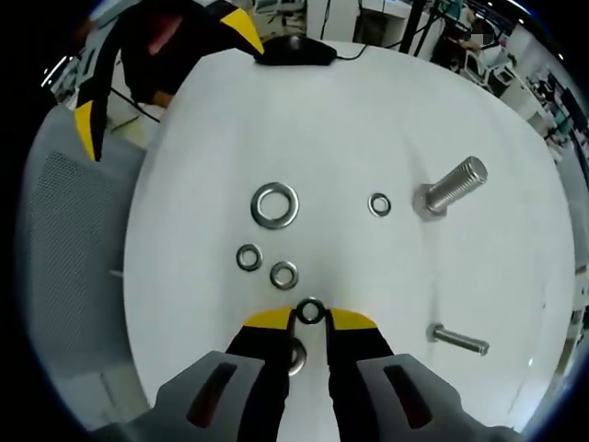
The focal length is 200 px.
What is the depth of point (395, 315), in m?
0.120
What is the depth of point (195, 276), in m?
0.130
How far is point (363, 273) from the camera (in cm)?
12.9
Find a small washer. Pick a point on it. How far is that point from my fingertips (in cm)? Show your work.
Where the fingertips would meet: pixel (307, 314), depth ≈ 12.5 cm
Small washer: pixel (248, 248), depth ≈ 13.5 cm
Forward = object depth − fingertip depth = 13.5 − 12.5 = 1.0 cm
Right of the fingertips ≈ -4.1 cm
Down from the fingertips ≈ -4.6 cm
Total distance = √(forward² + right² + down²) = √(1.0² + (-4.1)² + (-4.6)²) = 6.2 cm
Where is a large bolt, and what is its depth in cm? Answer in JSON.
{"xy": [433, 198], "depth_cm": 12.1}
